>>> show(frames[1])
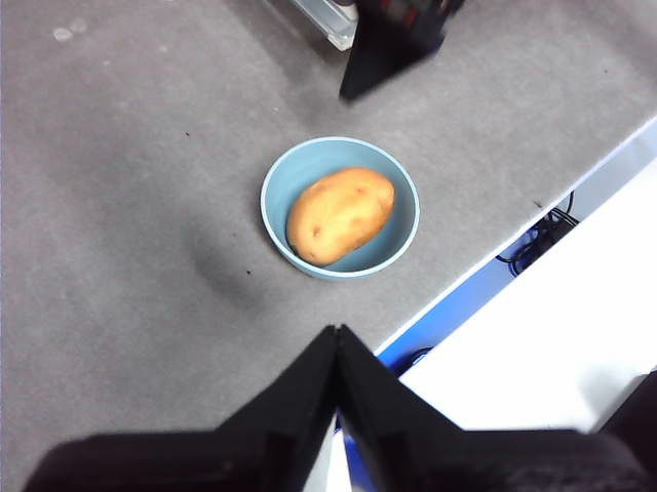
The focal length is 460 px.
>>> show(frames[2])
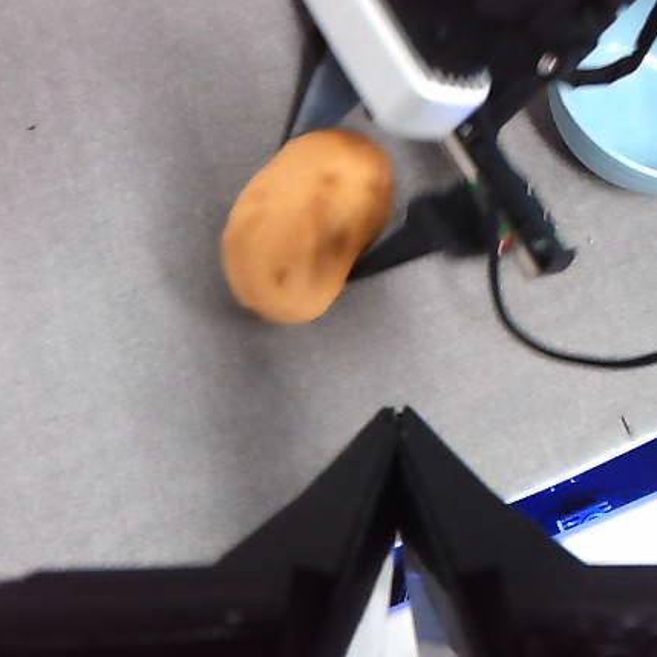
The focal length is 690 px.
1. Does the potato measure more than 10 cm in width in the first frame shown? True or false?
false
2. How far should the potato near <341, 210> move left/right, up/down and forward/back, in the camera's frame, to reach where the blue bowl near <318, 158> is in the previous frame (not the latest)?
left 1.8 cm, then up 4.6 cm, then forward 3.5 cm
